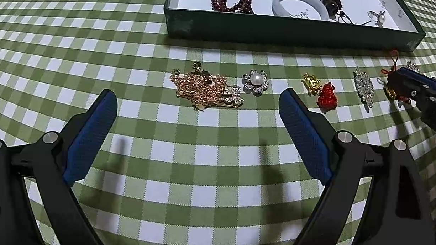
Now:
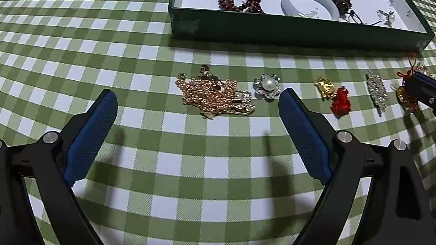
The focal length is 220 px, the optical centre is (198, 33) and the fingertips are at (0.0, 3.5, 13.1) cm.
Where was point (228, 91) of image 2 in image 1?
[218, 86]
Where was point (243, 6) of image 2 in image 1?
[235, 8]
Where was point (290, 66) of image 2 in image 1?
[278, 63]
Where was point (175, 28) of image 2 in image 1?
[170, 28]
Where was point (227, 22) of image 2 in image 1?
[220, 22]
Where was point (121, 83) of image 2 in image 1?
[120, 78]
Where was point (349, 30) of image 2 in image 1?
[337, 29]
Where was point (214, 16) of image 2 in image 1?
[207, 17]
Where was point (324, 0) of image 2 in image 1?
[314, 1]
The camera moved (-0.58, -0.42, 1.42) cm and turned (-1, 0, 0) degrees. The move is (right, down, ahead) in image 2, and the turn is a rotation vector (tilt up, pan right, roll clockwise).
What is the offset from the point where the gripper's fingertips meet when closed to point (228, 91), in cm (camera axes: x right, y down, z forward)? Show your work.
Match in image 1: (218, 86)
Lens distortion: small
Without the rotation = (218, 86) rotated by (1, 0, 0) degrees = (218, 82)
Shift in x = 218 − 228 = -10 px
Pixels from centre = 218 − 198 = 20 px
Depth = (focal length × move right − pixels from centre × move ahead) ÷ shift = (220 × (-0.58) − 20 × 1.42) ÷ (-10) = (-127.6 − 28.4) ÷ (-10) = -156 ÷ (-10) = 15.6 cm
Right of the camera ≈ 2.2 cm
Down from the camera ≈ 4.3 cm
Offset = (right, down, depth) − fingertips = (2.2, 4.3, 15.6) − (0.0, 3.5, 13.1) = (2.2, 0.8, 2.5) cm
Between the fingers? no
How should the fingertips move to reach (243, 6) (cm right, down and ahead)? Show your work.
Match in image 1: (235, 8)
Lens distortion: small
Without the rotation = (235, 8) rotated by (1, 0, 0) degrees = (235, 4)
Shift in x = 235 − 243 = -8 px, too small to triangulate
Depth by eye ≈ 20.7 cm
Right of the camera = (x − centre x) × depth ÷ focal length = (243 − 198) × 20.7 ÷ 220 = 4.2 cm
Down from the camera = (y − centre y) × depth ÷ focal length = (6 − 33) × 20.7 ÷ 220 = -2.5 cm
Offset = (right, down, depth) − fingertips = (4.2, -2.5, 20.7) − (0.0, 3.5, 13.1) = (4.2, -6.0, 7.6) cm
Between the fingers? no
